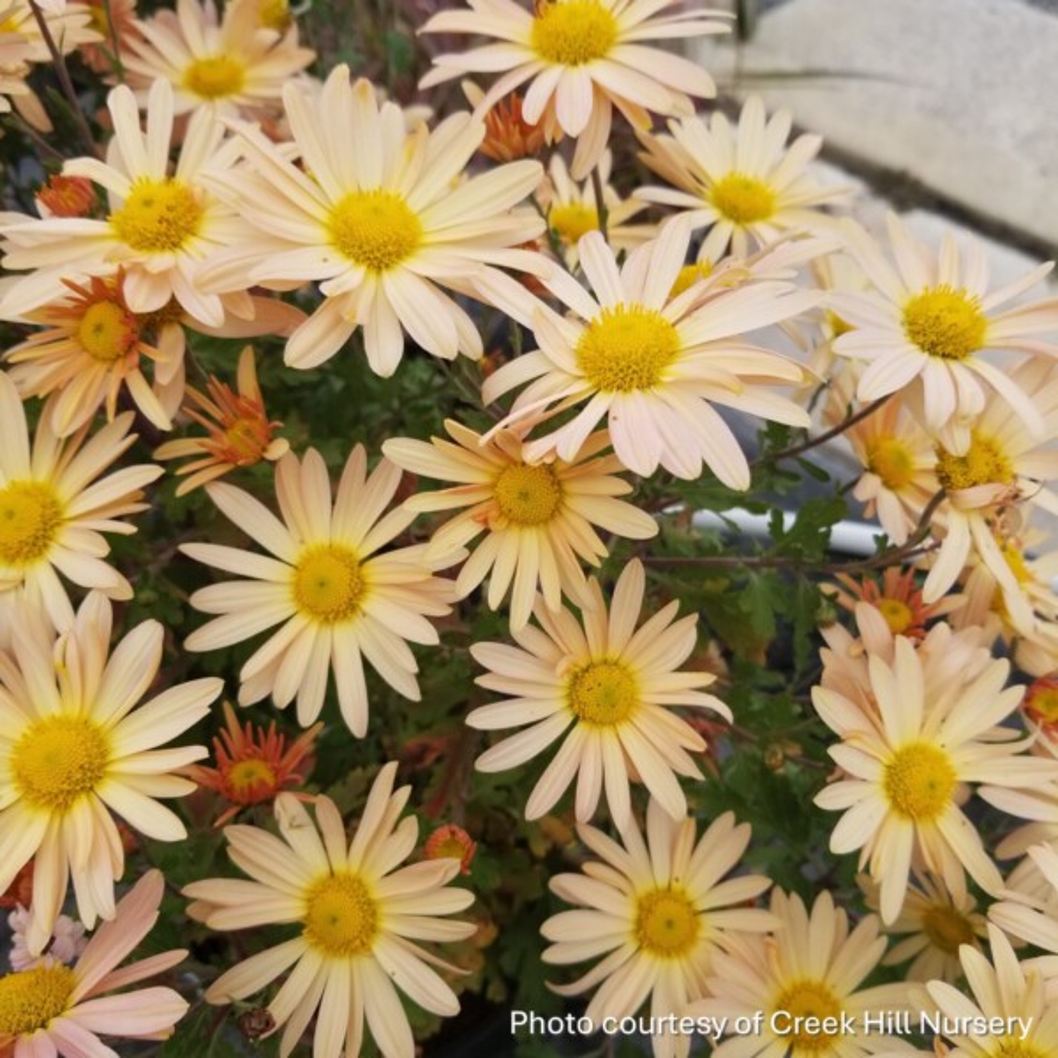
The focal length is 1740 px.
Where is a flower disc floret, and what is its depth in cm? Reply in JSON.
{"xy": [626, 350], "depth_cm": 30.9}
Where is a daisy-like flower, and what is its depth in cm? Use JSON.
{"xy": [372, 224], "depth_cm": 32.2}
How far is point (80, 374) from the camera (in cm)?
32.8
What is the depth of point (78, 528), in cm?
32.7
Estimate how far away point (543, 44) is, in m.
0.346
